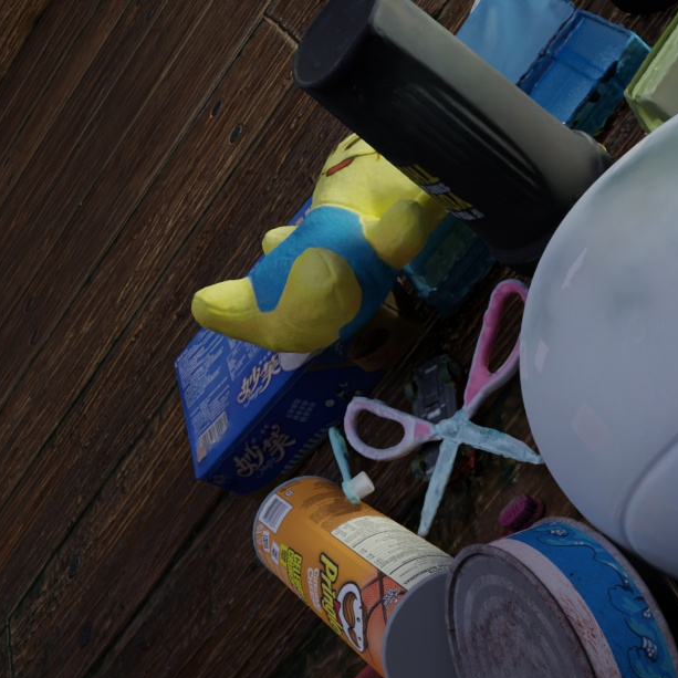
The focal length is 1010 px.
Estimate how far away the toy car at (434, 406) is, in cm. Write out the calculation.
Edge pixels: (443, 355), (455, 481)
Physical size across the line of sight ≈ 8.3 cm
Size in pixels = √((455 - 443)² + (481 - 355)²) = 127 px
Depth = focal length · physical size / size in pixels = 1010 · 8.3 / 127 = 66.0 cm
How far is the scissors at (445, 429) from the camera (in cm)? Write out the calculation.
Edge pixels: (345, 436), (527, 293)
Physical size across the line of sight ≈ 14.5 cm
Size in pixels = √((527 - 345)² + (436 - 293)²) = 231 px
Depth = focal length · physical size / size in pixels = 1010 · 14.5 / 231 = 63.4 cm
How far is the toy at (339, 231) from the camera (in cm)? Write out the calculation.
Edge pixels: (395, 166), (229, 338)
Physical size across the line of sight ≈ 16.1 cm
Size in pixels = √((395 - 229)² + (338 - 166)²) = 239 px
Depth = focal length · physical size / size in pixels = 1010 · 16.1 / 239 = 68.0 cm
